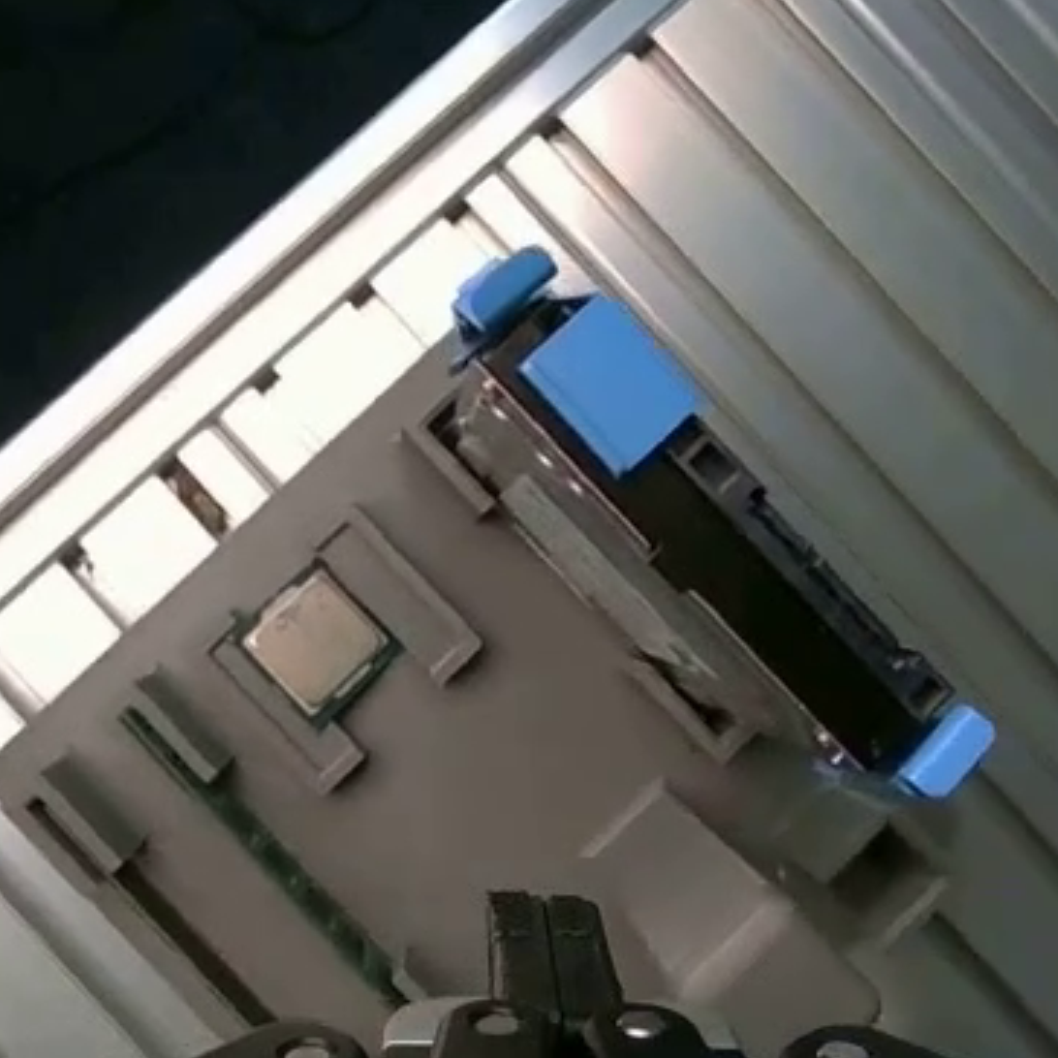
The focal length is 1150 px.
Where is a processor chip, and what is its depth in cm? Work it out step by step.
Pixel: (315, 640)
Edges: (271, 600), (360, 688)
Size in pixels = sqrt((360 - 271)^2 + (688 - 600)^2) = 125 px
Real size ≈ 3.6 cm
Depth = focal length * real size / size in pixels = 1150 * 3.6 / 125 = 33.1 cm
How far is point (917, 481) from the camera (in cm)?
35.9
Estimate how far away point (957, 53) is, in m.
0.366
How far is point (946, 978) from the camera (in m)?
0.352
